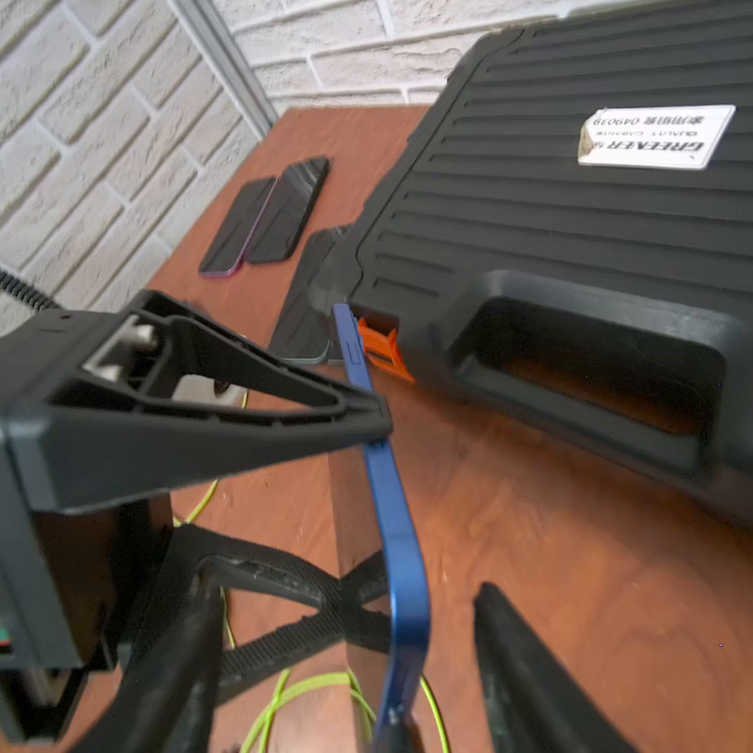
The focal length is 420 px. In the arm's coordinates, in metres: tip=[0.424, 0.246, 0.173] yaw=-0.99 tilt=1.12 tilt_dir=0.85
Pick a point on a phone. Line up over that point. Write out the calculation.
Phone: at (385, 497)
Where the gripper would land: (458, 635)
Offset right in the image: about 0.010 m (as if seen from straight overhead; perspective puts the point's pixel left of the landing spot)
Offset up in the image: about 0.022 m
Image right, in the arm's axes = (cos(yaw), sin(yaw)) = (cos(-0.99), sin(-0.99)) = (0.549, -0.836)
Image up, in the arm's axes = (-sin(yaw), cos(yaw)) = (0.836, 0.549)
Move = offset right * image right + offset up * image up = 0.010 * (0.549, -0.836) + 0.022 * (0.836, 0.549) = (0.024, 0.004) m
New position = tip + move = (0.424, 0.246) + (0.024, 0.004) = (0.448, 0.250) m
Length of the move = sqrt(0.024^2 + 0.004^2) = 0.024 m
Lined up before the move (within 0.02 m)? 0.024 >= 0.02, so no
